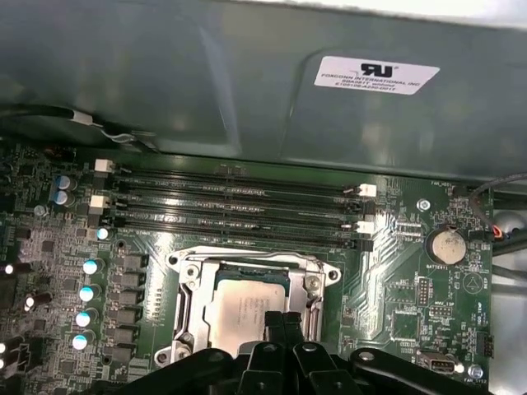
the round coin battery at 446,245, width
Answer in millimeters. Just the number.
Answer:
23
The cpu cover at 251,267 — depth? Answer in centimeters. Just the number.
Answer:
18.8
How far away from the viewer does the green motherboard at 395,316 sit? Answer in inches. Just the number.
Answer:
7.5
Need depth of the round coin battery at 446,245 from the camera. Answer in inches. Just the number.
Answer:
7.4
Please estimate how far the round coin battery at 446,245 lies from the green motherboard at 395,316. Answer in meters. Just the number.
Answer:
0.051
